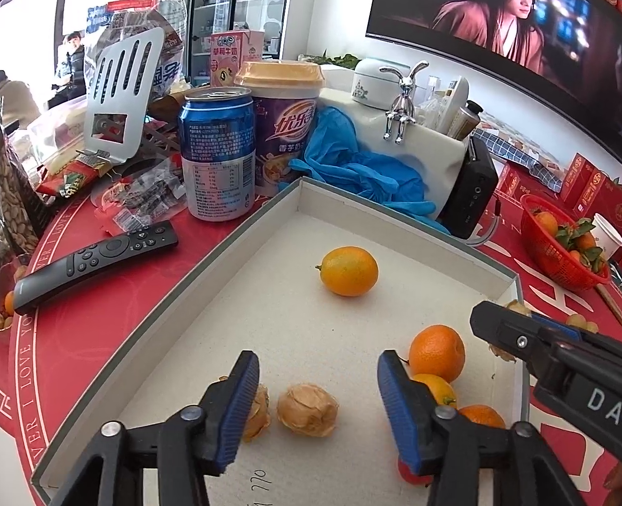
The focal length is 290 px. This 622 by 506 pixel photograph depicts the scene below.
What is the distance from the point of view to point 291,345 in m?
0.160

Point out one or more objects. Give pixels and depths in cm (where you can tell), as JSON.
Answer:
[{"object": "blue can", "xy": [217, 155], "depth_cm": 19.9}, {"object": "purple cup", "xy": [285, 126], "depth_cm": 23.1}, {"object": "shallow white tray", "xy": [250, 229], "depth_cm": 19.2}, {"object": "lone orange", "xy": [348, 270], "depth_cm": 17.4}, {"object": "red desk", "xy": [92, 321], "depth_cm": 15.3}, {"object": "small red fruit", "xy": [408, 475]}]

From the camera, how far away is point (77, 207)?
0.249 meters

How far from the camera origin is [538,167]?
1098 mm

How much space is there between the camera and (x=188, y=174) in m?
0.210

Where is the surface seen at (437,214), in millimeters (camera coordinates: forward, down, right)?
(269, -41, 128)

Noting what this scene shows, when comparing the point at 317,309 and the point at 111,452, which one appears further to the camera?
the point at 317,309

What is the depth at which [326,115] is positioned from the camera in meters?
0.251

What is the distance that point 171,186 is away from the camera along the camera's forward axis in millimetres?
251

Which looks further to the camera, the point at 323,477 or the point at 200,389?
the point at 200,389

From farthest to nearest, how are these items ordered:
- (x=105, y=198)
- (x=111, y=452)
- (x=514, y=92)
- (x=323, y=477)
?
(x=514, y=92)
(x=105, y=198)
(x=323, y=477)
(x=111, y=452)

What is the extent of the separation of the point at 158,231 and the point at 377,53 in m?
1.873

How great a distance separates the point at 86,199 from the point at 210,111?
0.217 metres

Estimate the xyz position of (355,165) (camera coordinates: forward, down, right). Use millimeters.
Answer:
(249, -80, 40)

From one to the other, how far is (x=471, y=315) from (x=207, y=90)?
24.7 cm

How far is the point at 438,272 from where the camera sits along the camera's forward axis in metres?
0.225

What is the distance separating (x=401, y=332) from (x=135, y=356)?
0.160m

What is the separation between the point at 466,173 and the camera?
23.5cm
